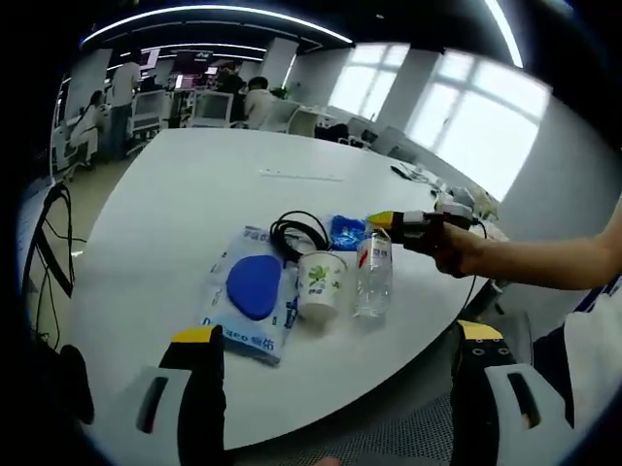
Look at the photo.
I want to know how far the spot at pixel 494,301 is from the camera. [centimeters]
=> roughly 83.4cm
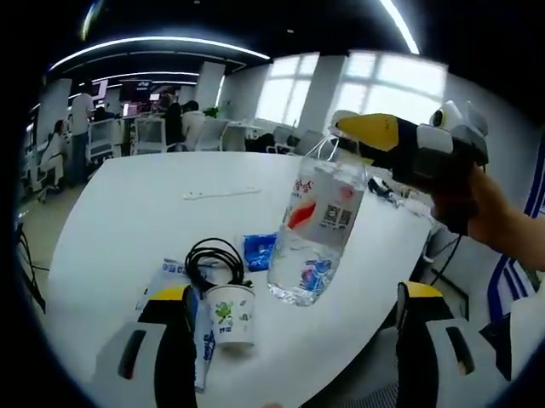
I want to know how far the spot at pixel 255,331 is from the camera. [centimeters]
=> roughly 22.7cm
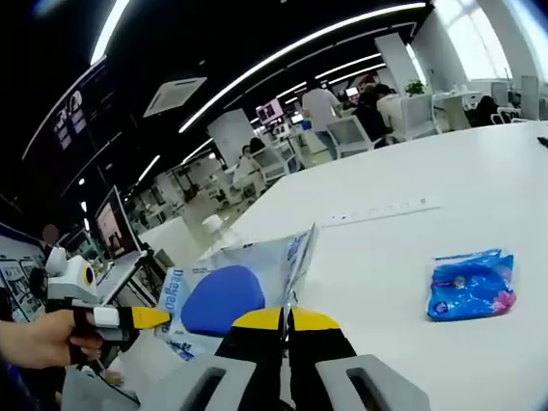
I want to know how far the spot at pixel 235,369 is from the camera. [centimeters]
=> roughly 4.9cm
